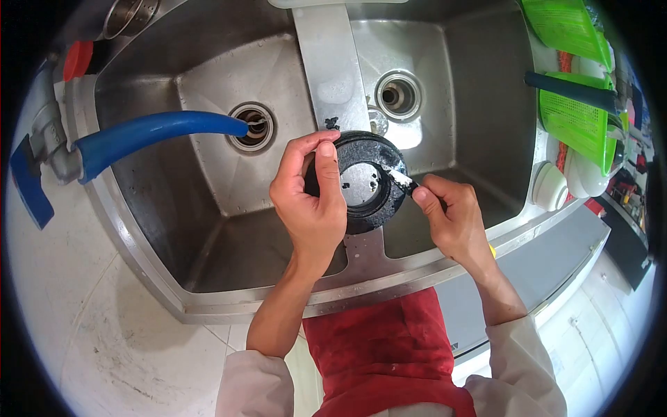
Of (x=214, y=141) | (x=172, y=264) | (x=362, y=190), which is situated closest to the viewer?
(x=362, y=190)

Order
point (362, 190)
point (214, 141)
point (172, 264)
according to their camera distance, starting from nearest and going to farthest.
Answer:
point (362, 190)
point (172, 264)
point (214, 141)

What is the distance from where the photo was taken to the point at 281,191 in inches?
7.07

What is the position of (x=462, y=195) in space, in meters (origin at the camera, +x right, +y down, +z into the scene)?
(0.132, -0.016, 0.195)

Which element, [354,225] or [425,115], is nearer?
[354,225]

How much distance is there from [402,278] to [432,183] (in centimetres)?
16.9

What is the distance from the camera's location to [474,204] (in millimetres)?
192

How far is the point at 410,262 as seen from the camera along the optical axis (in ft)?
1.00

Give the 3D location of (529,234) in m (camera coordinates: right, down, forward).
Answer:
(0.424, 0.052, 0.322)

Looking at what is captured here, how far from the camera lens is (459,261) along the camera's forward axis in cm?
20.3

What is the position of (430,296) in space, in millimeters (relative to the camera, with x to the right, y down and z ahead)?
(219, 198, 435)

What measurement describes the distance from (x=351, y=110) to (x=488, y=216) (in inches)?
12.26

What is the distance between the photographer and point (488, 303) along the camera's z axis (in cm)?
23.0

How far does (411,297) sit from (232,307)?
365 mm

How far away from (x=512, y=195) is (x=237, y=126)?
48.3 centimetres

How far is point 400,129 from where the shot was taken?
0.85m

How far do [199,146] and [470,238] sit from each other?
0.54 metres

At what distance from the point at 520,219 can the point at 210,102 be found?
0.71 metres

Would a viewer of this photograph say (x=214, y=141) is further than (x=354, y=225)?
Yes

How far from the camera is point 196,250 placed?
0.37 m

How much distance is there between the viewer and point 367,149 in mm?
200

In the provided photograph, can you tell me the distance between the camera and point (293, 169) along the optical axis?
181 mm
